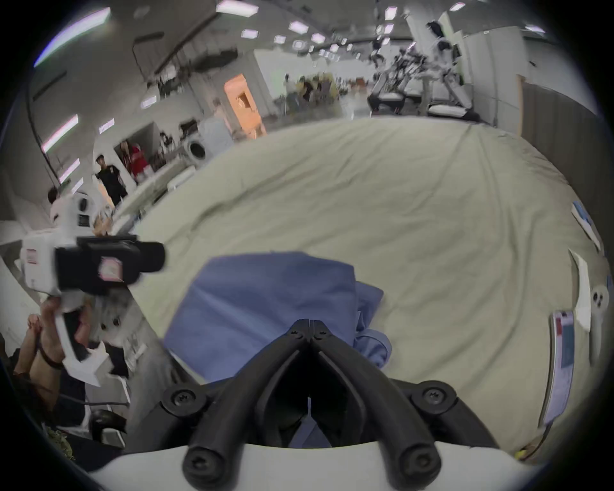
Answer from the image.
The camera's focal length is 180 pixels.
**How far is point (369, 176) beyond point (453, 258) as seen from the camera?
[A] 30 cm
[B] 17 cm**
[B] 17 cm

**Checking: how far is point (313, 87) from my camera right now?
[A] 1652 cm
[B] 485 cm
[C] 3048 cm
[D] 895 cm**
[B] 485 cm

**So is point (386, 175) further from the camera than 20 cm, would you say?
[A] Yes
[B] No**
[A] Yes

